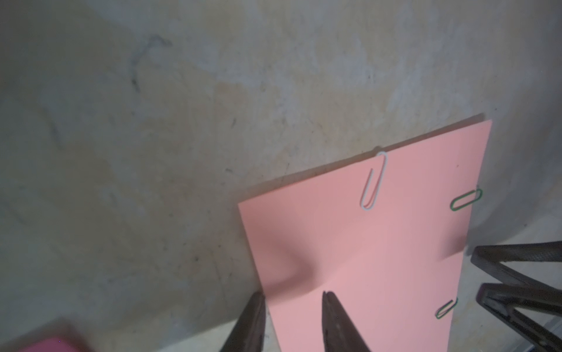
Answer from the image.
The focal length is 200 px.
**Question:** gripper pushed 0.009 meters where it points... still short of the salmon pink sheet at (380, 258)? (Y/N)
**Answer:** Y

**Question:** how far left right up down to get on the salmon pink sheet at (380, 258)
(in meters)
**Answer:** To aim the arm at the salmon pink sheet at (380, 258), jog it 0.053 meters right and 0.002 meters up.

